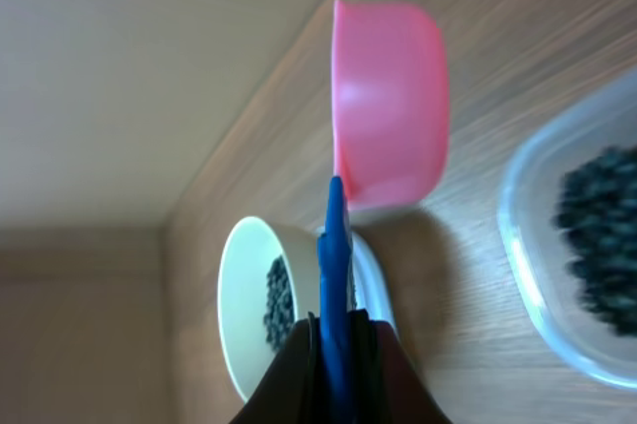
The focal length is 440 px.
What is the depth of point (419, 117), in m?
0.125
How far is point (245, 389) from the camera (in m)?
0.399
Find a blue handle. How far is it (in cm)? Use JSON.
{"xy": [333, 241], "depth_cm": 9.1}
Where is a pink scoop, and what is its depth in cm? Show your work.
Position in the image: (391, 71)
Edges: (390, 4), (390, 205)
Size in pixels = 205 − 4 = 201 px
Actual size ≈ 6.2 cm
Depth = focal length × actual size / size in pixels = 440 × 6.2 / 201 = 13.6 cm
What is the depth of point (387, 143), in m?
0.125
